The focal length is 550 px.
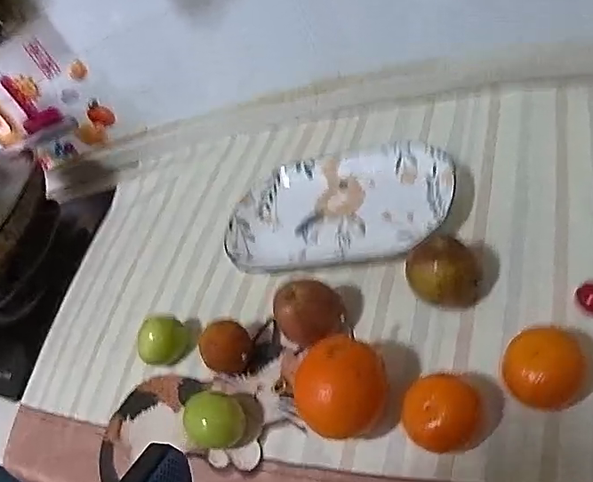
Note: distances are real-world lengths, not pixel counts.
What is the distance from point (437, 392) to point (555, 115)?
366 mm

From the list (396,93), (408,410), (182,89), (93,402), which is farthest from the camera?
(182,89)

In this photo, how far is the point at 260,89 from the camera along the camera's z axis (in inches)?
30.46

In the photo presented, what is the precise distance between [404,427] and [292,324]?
14.0cm

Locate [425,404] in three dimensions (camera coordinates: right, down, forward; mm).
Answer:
(93, 120, 384)

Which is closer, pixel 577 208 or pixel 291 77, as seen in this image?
pixel 577 208

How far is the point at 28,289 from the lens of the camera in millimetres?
831

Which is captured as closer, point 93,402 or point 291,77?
point 93,402

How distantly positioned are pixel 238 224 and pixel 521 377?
15.41 inches

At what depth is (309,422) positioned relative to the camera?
424 millimetres

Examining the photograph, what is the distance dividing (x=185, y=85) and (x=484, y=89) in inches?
17.20

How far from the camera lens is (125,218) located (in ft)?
2.806

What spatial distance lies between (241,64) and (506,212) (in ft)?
1.405

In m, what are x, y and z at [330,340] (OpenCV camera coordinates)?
(0.026, 0.079, 0.434)

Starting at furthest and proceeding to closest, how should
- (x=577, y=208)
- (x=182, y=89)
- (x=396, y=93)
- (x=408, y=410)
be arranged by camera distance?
(x=182, y=89)
(x=396, y=93)
(x=577, y=208)
(x=408, y=410)

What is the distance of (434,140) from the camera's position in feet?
2.051

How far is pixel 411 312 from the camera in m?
0.492

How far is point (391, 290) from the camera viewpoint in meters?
0.520

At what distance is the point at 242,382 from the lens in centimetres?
53.7

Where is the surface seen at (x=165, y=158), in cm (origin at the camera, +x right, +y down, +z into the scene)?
(-22.5, -14.0, 91.3)

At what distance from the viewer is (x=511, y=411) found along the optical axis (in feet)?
1.272

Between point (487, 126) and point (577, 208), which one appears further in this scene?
point (487, 126)

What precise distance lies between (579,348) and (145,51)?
69.8 cm
